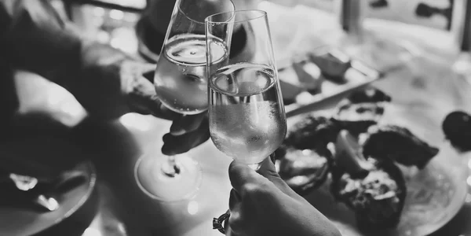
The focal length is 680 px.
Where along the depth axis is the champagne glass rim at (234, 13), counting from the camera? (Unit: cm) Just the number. 55.5
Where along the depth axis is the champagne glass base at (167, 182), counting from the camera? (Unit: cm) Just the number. 70.0
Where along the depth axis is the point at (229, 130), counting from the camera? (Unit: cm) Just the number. 53.6
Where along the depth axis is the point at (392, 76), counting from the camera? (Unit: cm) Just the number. 91.0
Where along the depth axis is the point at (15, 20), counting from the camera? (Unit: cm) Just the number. 96.3
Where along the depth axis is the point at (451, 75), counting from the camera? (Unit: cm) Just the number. 89.8
